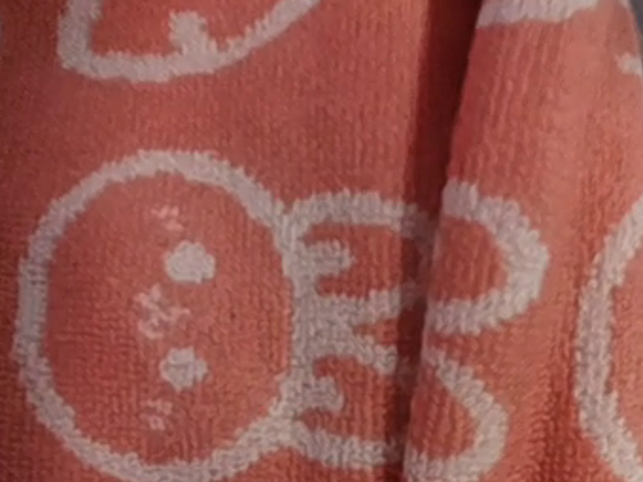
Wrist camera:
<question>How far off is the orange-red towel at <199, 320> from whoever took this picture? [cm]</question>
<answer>The orange-red towel at <199, 320> sits 9.1 cm from the camera.</answer>
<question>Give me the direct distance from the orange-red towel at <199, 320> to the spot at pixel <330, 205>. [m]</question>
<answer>Measured point to point, the orange-red towel at <199, 320> and the spot at pixel <330, 205> are 0.025 m apart.</answer>
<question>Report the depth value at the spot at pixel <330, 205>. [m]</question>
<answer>The spot at pixel <330, 205> is at a depth of 0.090 m.</answer>
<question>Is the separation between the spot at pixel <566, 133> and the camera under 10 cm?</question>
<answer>Yes.</answer>
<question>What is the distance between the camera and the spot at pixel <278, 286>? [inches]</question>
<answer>The spot at pixel <278, 286> sits 3.6 in from the camera.</answer>
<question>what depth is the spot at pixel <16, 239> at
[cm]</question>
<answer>Relative to the camera, the spot at pixel <16, 239> sits at a depth of 9.3 cm.</answer>
